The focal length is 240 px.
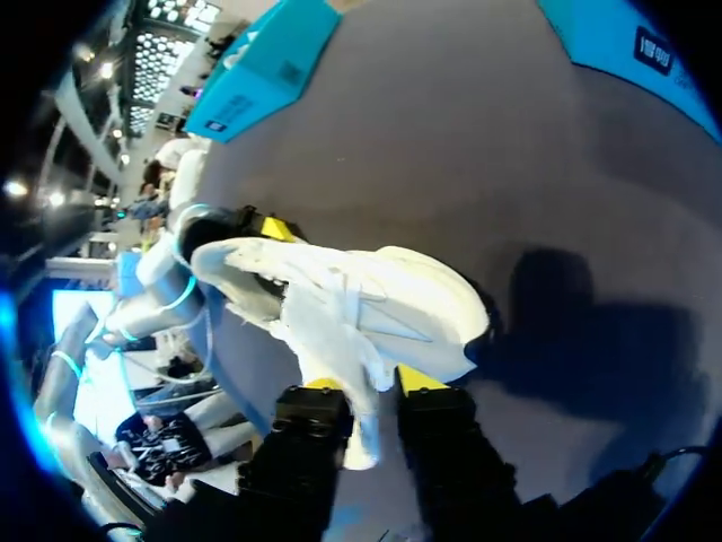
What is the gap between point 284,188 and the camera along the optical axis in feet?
1.007

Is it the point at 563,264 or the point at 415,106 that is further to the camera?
the point at 415,106

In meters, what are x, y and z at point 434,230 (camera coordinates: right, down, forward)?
(0.049, -0.040, 0.194)

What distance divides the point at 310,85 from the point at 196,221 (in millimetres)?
292

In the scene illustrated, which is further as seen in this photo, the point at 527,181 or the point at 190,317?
the point at 190,317

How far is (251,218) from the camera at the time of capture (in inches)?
10.88

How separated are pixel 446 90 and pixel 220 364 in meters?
0.657

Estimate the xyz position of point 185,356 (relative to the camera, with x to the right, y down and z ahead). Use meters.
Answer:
(-2.995, 1.231, 2.669)

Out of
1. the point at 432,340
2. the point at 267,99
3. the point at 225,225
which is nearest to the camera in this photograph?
the point at 432,340

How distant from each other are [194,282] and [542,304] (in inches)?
21.61

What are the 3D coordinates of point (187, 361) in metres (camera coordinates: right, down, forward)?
(-2.833, 1.263, 2.553)

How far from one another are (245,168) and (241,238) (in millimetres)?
282

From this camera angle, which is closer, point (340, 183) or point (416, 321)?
point (416, 321)

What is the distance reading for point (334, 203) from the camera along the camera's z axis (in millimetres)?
254

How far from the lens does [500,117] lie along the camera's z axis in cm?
15.8

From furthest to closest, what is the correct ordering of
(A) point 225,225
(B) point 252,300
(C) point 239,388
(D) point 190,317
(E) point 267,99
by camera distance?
(C) point 239,388, (D) point 190,317, (E) point 267,99, (A) point 225,225, (B) point 252,300

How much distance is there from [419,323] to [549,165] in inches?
6.52

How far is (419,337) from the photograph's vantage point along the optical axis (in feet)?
0.444

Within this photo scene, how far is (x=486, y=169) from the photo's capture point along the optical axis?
16.9 centimetres

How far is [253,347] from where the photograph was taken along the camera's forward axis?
351mm

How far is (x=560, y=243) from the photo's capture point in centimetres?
13.9

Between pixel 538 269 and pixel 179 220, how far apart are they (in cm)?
52.6

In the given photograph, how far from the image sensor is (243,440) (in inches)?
45.83
